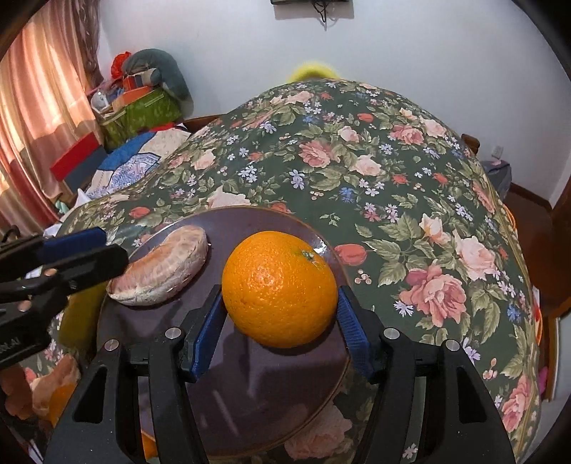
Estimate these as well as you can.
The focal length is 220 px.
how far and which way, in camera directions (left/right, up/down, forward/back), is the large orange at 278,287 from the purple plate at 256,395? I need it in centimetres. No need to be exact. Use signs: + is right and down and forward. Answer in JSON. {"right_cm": 1, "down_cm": -7, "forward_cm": -1}
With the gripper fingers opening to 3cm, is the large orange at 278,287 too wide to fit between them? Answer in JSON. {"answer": true}
